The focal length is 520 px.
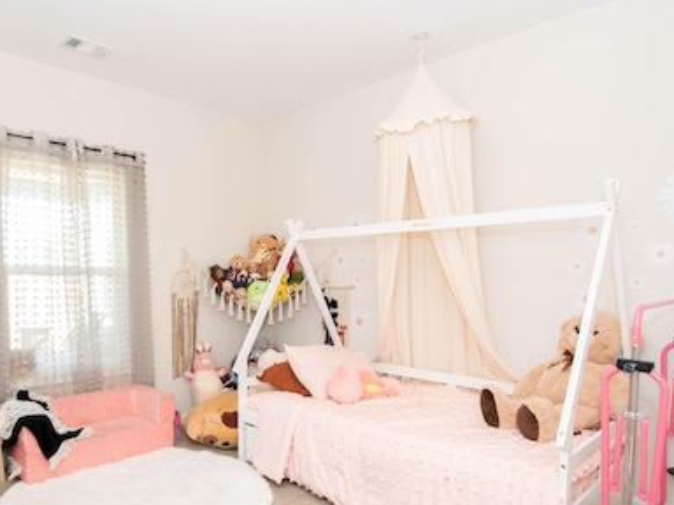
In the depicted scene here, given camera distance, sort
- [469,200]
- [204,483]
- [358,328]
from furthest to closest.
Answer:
[358,328] → [469,200] → [204,483]

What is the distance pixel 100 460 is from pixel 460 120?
2972mm

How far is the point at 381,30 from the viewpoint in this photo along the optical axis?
10.3 feet

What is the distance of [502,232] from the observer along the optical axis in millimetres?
3376

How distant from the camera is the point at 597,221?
3058 millimetres

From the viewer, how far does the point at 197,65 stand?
3428mm

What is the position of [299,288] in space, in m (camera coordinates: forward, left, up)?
(4.11, 0.32, -0.29)

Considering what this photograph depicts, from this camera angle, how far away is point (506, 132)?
3.37 m

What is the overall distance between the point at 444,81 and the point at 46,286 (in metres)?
2.92

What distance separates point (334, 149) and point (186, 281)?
1.57 meters

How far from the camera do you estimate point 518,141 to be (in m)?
3.33

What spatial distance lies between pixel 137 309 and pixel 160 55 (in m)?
1.73

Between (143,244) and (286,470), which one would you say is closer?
(286,470)

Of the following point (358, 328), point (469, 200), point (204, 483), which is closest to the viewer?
point (204, 483)

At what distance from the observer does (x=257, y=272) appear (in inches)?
162

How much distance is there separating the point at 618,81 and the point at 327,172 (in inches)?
78.3

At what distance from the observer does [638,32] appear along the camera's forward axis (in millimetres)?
2979

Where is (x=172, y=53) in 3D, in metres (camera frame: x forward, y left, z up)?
(3.23, 1.04, 1.24)

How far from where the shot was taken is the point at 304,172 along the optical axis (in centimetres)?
443

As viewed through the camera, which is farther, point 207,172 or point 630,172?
point 207,172

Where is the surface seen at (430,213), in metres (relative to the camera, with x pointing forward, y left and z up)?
(3.29, -0.54, 0.23)

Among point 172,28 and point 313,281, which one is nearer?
point 172,28

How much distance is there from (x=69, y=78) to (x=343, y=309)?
2595mm
